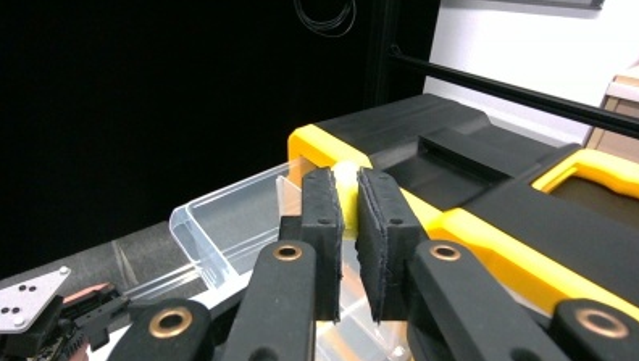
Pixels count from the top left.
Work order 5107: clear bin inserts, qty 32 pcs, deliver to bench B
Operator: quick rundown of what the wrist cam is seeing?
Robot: A dark two-finger gripper is in front of a black and yellow plastic case, with something yellowish between its fingertips. Clear plastic bins are next to the case, and a light plate with holes shows at the lower left. The background is mostly black, with a white wall at the upper right.
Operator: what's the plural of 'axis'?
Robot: The plural of 'axis' is 'axes'.
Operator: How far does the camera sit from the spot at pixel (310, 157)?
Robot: Approx. 25 centimeters
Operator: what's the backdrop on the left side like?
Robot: It's a plain black background above a dark grey surface.
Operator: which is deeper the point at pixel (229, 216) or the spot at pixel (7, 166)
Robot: The spot at pixel (7, 166)
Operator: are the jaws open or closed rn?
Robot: They're nearly closed, with just a small gap at the tips.
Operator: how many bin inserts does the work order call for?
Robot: It calls for 32 pcs.
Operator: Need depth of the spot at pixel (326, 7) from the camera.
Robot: Approx. 134 centimeters
